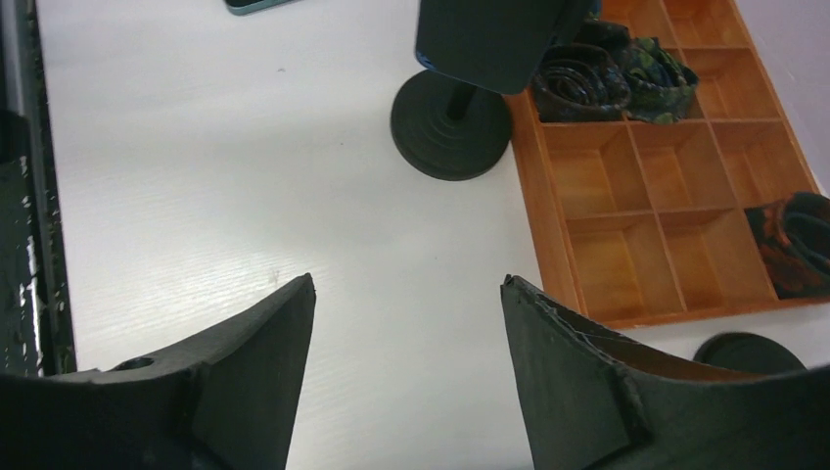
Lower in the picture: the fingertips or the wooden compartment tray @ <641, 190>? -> the fingertips
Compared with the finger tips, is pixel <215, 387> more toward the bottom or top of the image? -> bottom
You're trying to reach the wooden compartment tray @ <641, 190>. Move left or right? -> right
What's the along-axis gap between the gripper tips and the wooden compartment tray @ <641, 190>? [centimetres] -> 17.5
